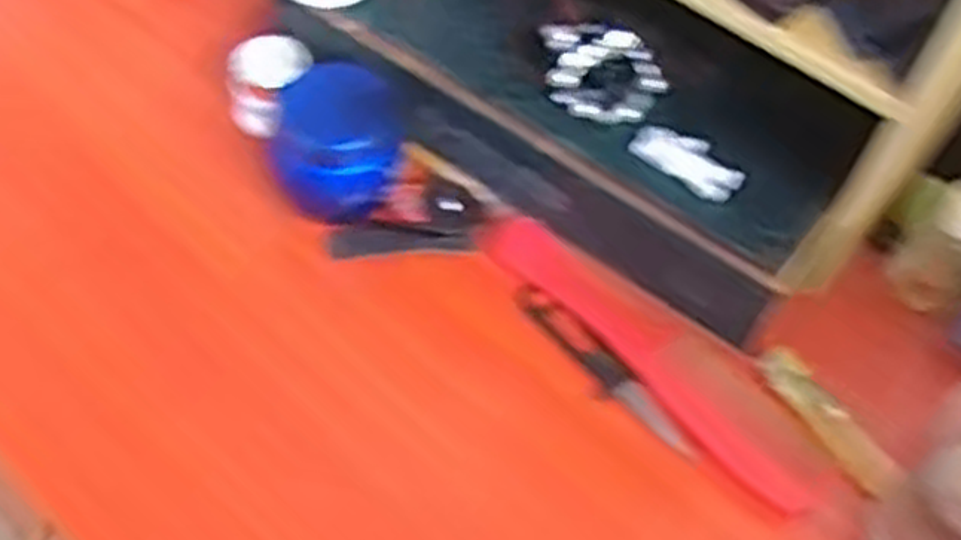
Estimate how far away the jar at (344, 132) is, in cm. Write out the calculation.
Opposite edges: (336, 60), (336, 223)
Real size ≈ 8.5 cm
Size in pixels = 223 − 60 = 163 px
Focal length ≈ 1110 px
Distance = focal length × real size ÷ size in pixels = 1110 × 8.5 ÷ 163 = 57.9 cm
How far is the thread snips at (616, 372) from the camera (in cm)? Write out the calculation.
Opposite edges: (527, 286), (682, 455)
Real size ≈ 11.4 cm
Size in pixels = √((682 − 527)² + (455 − 286)²) = 229 px
Distance = focal length × real size ÷ size in pixels = 1110 × 11.4 ÷ 229 = 55.3 cm
